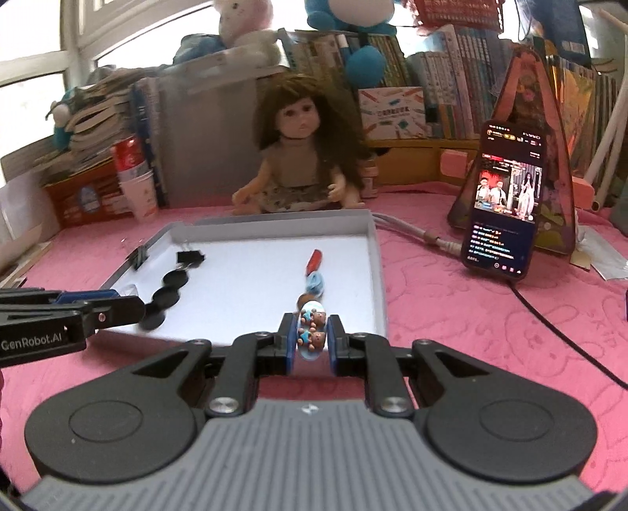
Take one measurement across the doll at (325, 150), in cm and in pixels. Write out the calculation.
Physical size ≈ 19.2 cm
Edge pixels: (255, 142), (369, 155)
Apparent size = √((369 − 255)² + (155 − 142)²) = 115 px
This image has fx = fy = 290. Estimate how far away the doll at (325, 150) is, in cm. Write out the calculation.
Distance = focal length × physical size ÷ apparent size = 290 × 19.2 ÷ 115 = 48.4 cm
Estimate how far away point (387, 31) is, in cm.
46.8
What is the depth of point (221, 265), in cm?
35.5
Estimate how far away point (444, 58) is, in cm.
40.8
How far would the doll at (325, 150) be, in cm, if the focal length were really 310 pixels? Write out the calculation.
Distance = focal length × physical size ÷ apparent size = 310 × 19.2 ÷ 115 = 51.8 cm
